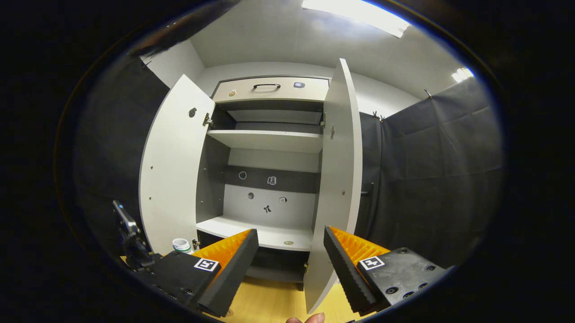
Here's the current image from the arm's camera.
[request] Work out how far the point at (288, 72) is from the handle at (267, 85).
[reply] It's about 151.7 centimeters.
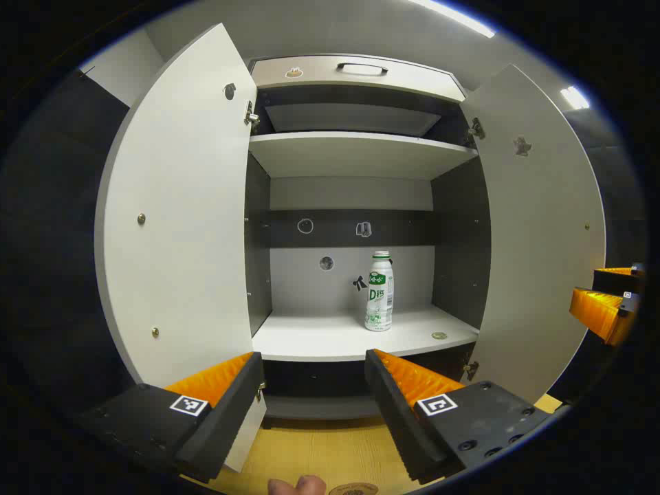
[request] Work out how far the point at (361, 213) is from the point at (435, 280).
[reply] It's about 33.8 centimeters.
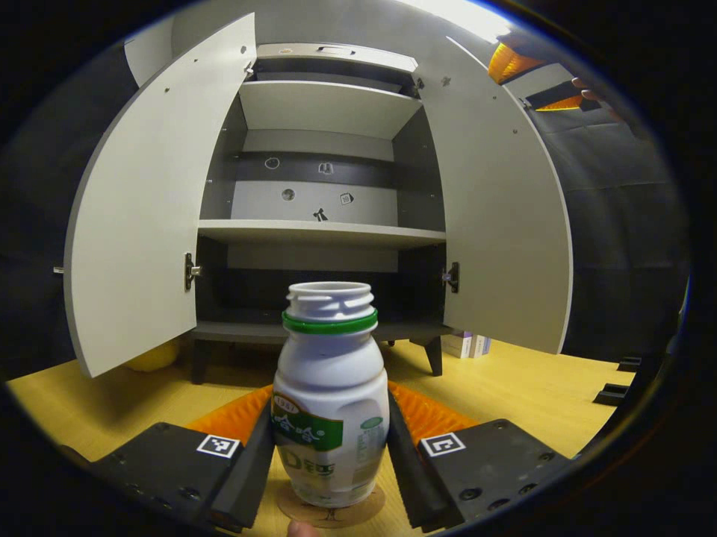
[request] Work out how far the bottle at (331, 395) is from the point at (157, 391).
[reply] It's about 45.2 centimeters.
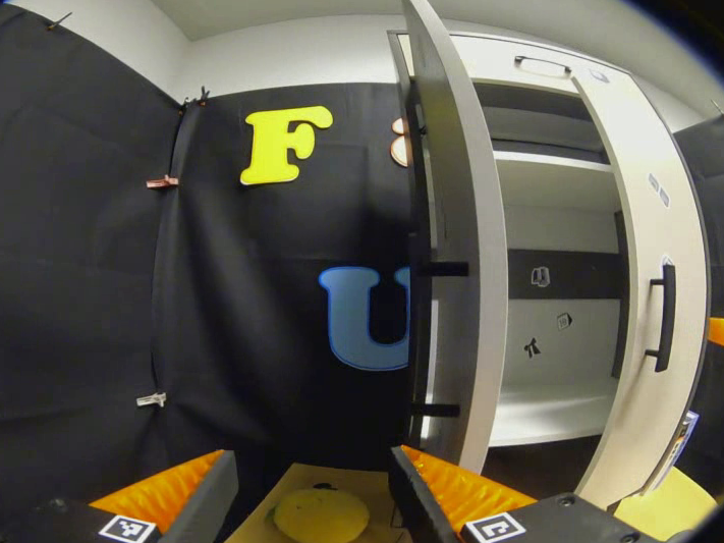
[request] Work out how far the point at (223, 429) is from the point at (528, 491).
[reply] It's about 87.2 centimeters.
